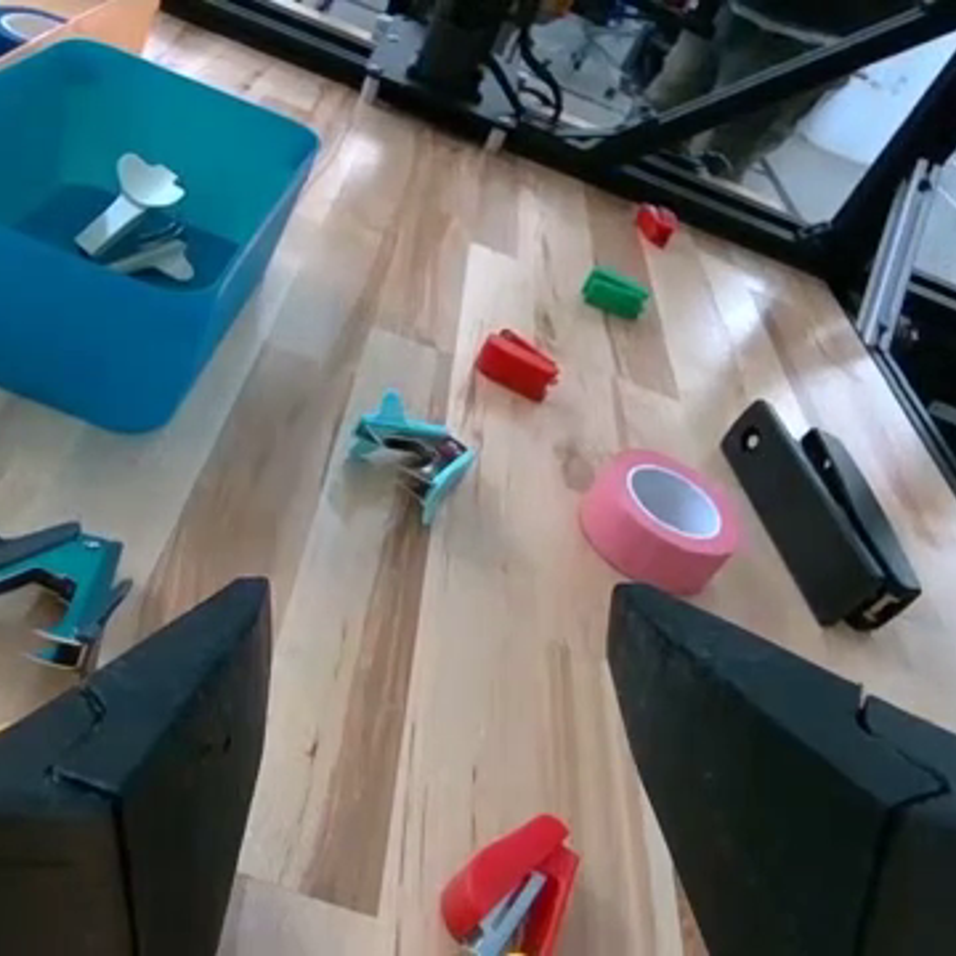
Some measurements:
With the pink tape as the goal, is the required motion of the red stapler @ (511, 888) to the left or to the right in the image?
right
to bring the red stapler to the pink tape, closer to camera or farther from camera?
farther
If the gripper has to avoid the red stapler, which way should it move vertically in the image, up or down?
up
